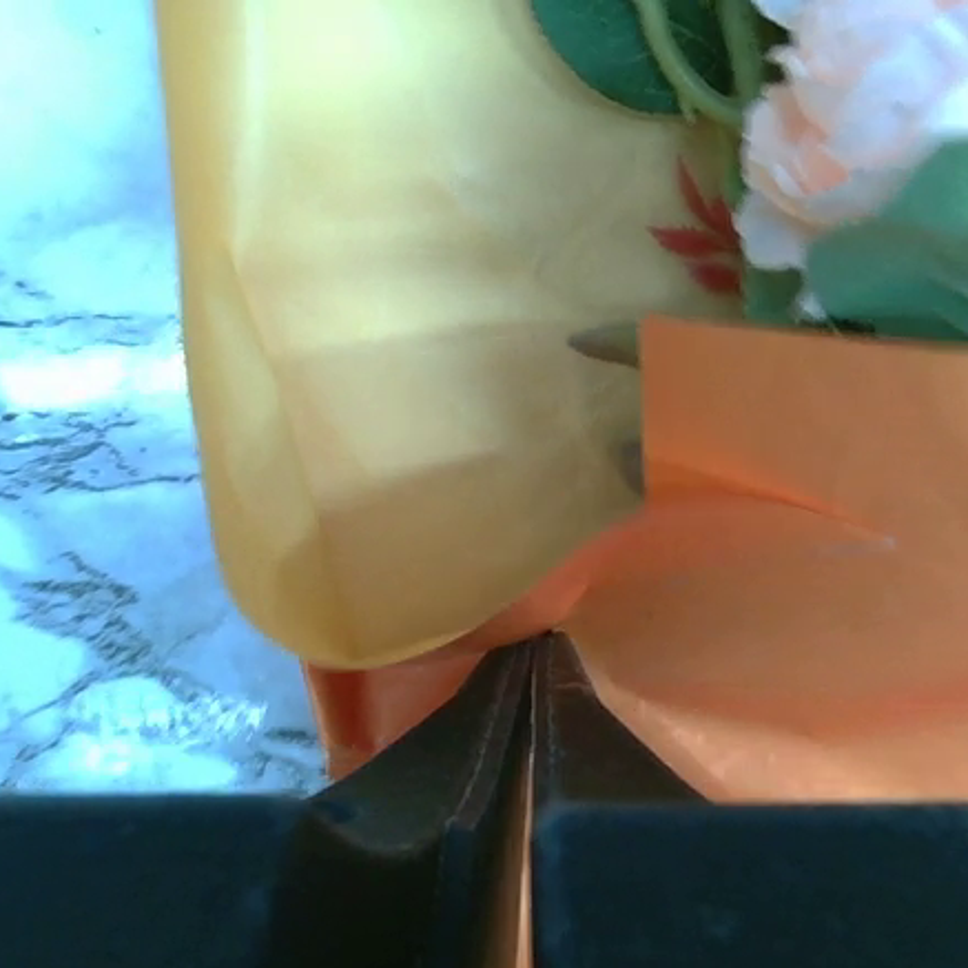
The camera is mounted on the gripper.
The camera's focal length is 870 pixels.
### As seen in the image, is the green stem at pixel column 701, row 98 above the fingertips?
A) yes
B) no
A)

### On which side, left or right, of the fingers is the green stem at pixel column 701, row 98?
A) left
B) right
B)

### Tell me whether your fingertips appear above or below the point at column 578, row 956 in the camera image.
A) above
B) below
A)

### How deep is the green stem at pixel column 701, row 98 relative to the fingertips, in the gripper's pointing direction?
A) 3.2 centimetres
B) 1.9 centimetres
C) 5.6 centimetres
C)

